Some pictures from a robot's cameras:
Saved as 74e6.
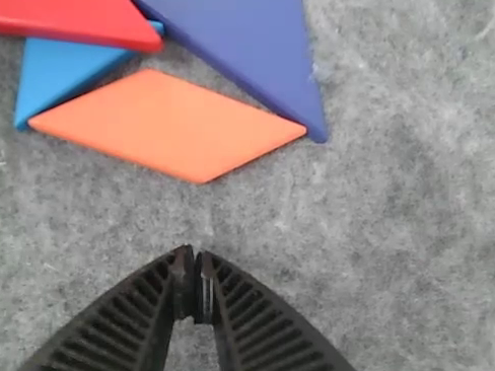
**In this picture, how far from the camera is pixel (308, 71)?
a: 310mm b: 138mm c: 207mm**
b: 138mm

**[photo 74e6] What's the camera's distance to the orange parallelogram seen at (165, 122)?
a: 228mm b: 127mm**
b: 127mm

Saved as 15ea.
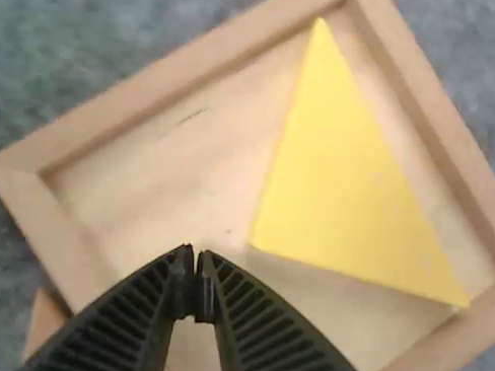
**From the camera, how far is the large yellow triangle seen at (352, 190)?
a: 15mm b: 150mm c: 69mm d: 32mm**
b: 150mm

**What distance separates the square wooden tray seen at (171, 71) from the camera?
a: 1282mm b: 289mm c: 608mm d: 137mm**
d: 137mm

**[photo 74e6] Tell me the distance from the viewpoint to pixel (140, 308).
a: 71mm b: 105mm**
b: 105mm

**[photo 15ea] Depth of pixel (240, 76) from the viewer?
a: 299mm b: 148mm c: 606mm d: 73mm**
b: 148mm

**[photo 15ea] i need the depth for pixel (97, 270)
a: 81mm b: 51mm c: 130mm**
c: 130mm

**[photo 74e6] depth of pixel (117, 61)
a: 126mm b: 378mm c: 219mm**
a: 126mm

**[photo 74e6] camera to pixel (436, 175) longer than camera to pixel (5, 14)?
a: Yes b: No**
a: Yes

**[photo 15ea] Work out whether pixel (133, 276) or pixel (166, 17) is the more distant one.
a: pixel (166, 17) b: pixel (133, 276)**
a: pixel (166, 17)

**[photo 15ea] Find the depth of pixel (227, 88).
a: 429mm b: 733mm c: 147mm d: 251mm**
c: 147mm

